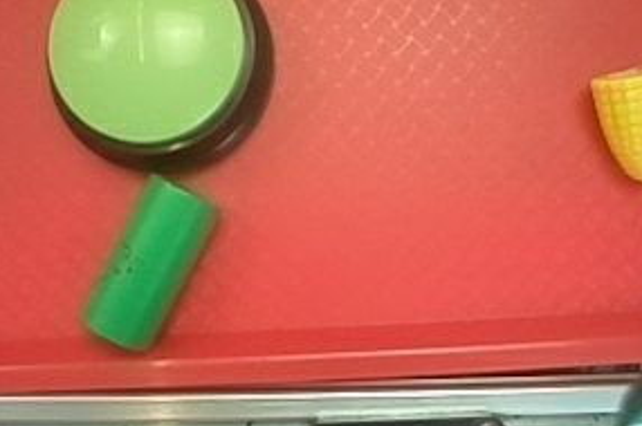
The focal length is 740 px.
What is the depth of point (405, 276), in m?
0.296
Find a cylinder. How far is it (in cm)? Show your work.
Pixel: (149, 263)
Endpoints: (112, 344), (188, 192)
Apparent size = √((188 − 112)² + (344 − 192)²) = 170 px
Physical size ≈ 6.2 cm
Depth = focal length × physical size / apparent size = 740 × 6.2 / 170 = 27.0 cm
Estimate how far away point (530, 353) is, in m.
0.281
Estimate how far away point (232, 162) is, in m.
0.297
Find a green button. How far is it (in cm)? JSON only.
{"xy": [156, 48], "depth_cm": 26.5}
